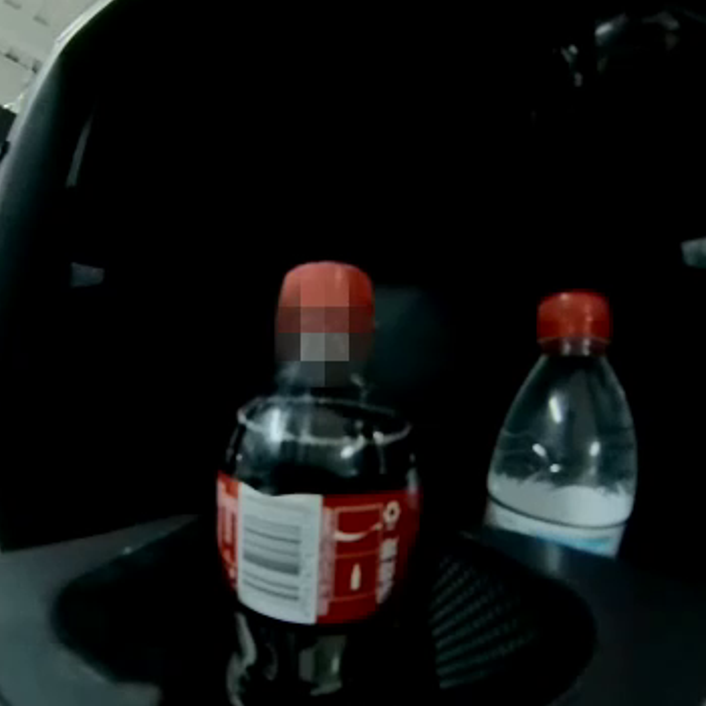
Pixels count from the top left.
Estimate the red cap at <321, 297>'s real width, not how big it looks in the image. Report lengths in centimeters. 2.7 centimeters.
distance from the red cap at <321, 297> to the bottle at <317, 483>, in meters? 0.050 meters.
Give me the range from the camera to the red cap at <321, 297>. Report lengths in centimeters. 8.4 centimeters.
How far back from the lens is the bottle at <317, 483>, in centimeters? 6.5 centimeters.
